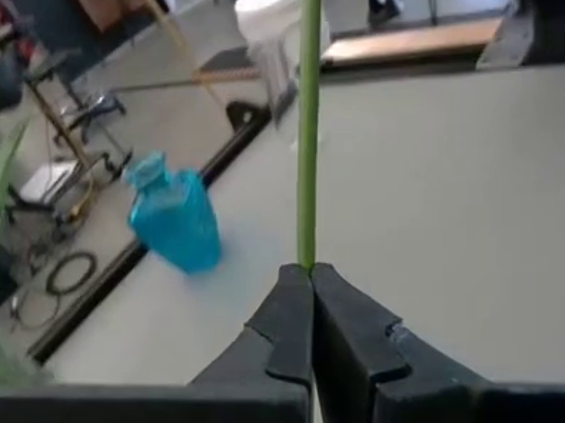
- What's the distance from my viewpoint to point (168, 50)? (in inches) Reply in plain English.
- From the viewpoint of this photo, point (168, 50) is 183.2 in away.
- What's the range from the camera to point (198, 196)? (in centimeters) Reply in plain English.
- Point (198, 196) has a depth from the camera of 46.3 cm.
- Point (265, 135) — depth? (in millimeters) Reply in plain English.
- The estimated depth of point (265, 135) from the camera is 672 mm.
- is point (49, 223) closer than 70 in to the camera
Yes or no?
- no
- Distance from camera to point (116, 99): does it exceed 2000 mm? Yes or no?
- yes
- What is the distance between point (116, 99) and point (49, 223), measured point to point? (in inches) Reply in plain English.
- The straight-line distance between point (116, 99) and point (49, 223) is 60.0 in.
